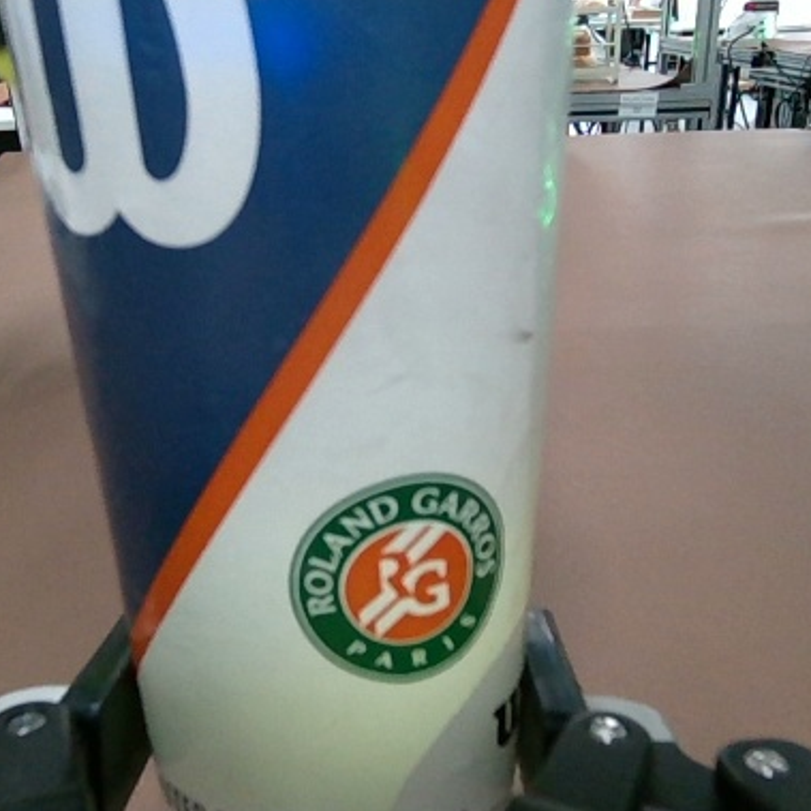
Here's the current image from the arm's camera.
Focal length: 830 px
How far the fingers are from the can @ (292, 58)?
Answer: 0.124 meters
